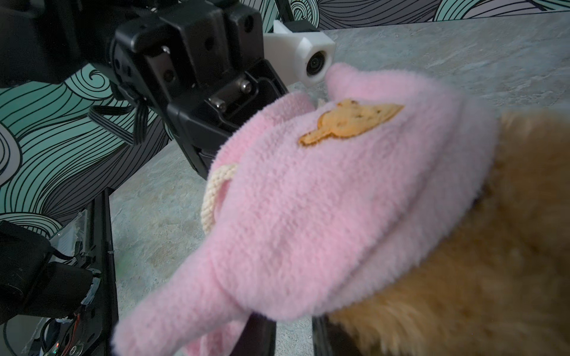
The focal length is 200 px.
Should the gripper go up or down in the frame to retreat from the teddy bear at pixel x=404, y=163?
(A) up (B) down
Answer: (B) down
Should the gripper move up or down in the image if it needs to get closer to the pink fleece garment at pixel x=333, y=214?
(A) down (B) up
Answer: (B) up
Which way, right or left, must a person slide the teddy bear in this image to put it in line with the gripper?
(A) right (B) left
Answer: (B) left
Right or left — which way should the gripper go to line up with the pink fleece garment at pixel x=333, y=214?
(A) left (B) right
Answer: (B) right
